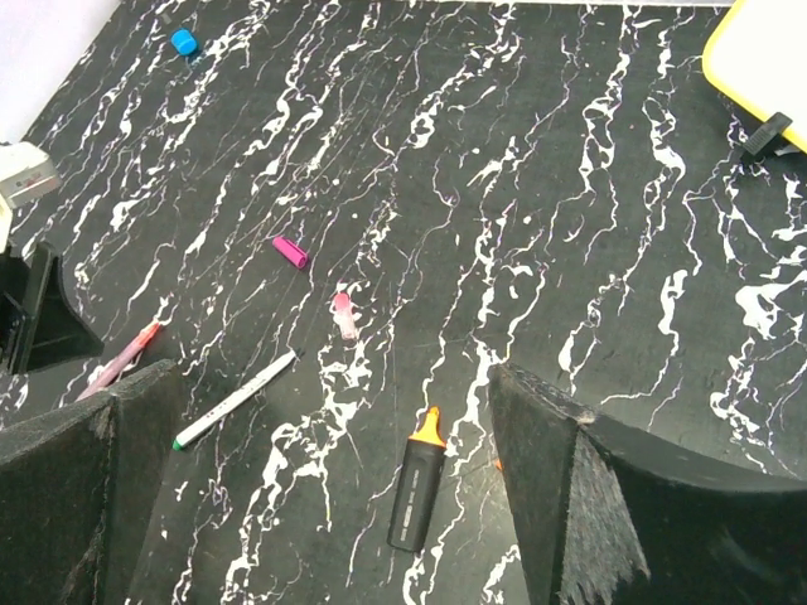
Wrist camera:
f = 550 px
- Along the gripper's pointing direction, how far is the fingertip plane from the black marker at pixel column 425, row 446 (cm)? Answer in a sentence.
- In the gripper's forward direction, the gap from the tips to the black marker at pixel column 425, row 446 measures 9.0 centimeters.
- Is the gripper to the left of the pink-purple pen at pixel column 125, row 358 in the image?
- nope
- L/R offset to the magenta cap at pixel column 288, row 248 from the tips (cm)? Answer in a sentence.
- With respect to the gripper tips, the lateral displacement of the magenta cap at pixel column 288, row 248 is 5.6 centimeters to the left.
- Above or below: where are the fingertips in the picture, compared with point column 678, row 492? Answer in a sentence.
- The fingertips appear above point column 678, row 492 in the picture.
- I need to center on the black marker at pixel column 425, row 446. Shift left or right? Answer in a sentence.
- In the photo, the black marker at pixel column 425, row 446 is found to the right of the gripper.
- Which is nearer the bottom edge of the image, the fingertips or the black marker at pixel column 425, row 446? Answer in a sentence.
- The black marker at pixel column 425, row 446 is nearer the bottom of the image than the fingertips.
